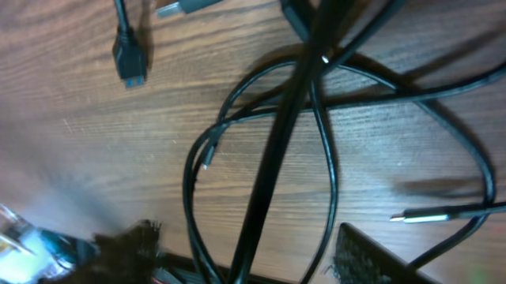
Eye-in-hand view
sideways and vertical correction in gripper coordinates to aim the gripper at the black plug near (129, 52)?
It's 6.9 centimeters to the left and 5.7 centimeters up in the gripper's frame.
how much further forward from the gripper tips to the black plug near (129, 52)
Close to 7.8 centimeters.
